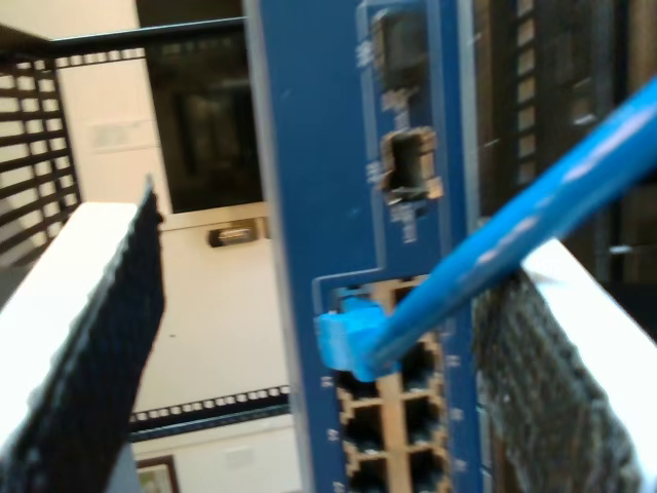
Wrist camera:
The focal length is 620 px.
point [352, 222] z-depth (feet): 0.5
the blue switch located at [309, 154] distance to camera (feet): 0.5
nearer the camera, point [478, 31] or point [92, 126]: point [478, 31]
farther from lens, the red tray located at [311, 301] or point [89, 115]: Not found
